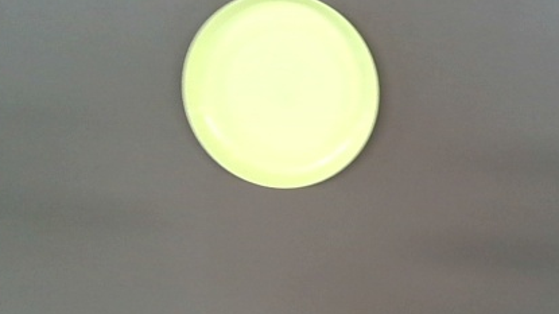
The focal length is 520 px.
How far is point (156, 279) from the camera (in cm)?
58.5
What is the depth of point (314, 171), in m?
0.531
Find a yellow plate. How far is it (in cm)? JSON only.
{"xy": [279, 76], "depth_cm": 50.3}
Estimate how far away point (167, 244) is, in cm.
57.0
